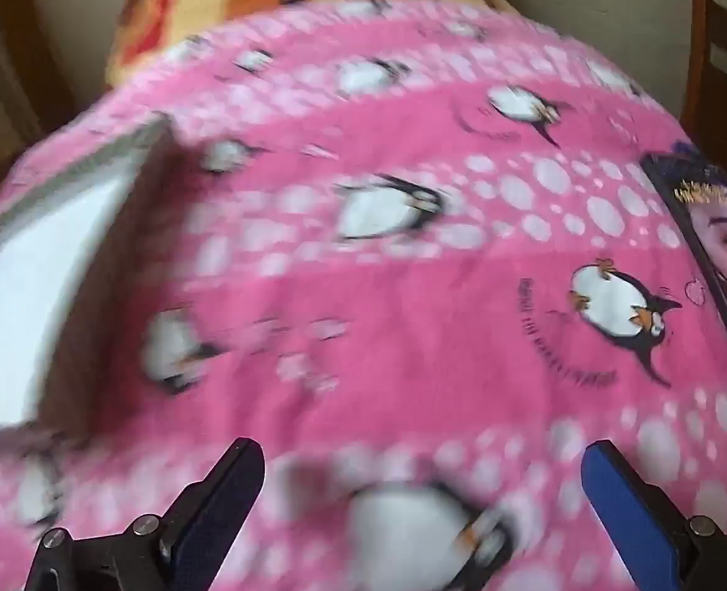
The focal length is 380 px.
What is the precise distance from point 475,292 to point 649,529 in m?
0.11

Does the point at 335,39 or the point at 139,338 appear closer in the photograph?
the point at 139,338

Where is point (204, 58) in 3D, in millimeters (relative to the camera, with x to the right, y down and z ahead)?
(-166, -237, 304)

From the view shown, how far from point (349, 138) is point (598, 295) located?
163 millimetres

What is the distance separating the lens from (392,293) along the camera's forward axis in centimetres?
15.2

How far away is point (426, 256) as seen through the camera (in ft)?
0.53

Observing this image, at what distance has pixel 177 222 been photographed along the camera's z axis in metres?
0.20

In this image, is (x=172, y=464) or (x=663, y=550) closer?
(x=663, y=550)

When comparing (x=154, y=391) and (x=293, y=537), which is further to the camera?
(x=154, y=391)

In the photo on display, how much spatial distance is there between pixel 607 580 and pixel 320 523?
96 millimetres

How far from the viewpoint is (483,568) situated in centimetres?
8.9

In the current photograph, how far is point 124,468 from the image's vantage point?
0.12 metres

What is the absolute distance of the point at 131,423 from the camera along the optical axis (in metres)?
0.13

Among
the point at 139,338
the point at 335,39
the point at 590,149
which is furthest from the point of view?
the point at 335,39

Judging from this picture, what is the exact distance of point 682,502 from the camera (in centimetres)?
8.4

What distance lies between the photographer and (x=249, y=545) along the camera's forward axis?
102mm

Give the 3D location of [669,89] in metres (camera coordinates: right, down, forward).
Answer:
(0.616, -0.468, 0.526)

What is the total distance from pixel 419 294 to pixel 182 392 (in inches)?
4.08

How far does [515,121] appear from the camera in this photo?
203 millimetres

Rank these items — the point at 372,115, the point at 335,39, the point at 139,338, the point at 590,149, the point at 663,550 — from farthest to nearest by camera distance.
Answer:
the point at 335,39
the point at 372,115
the point at 590,149
the point at 139,338
the point at 663,550

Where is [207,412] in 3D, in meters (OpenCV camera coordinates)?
(-0.061, 0.042, 0.132)

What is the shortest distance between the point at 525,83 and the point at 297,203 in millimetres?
181

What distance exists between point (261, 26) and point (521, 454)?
40.7 cm
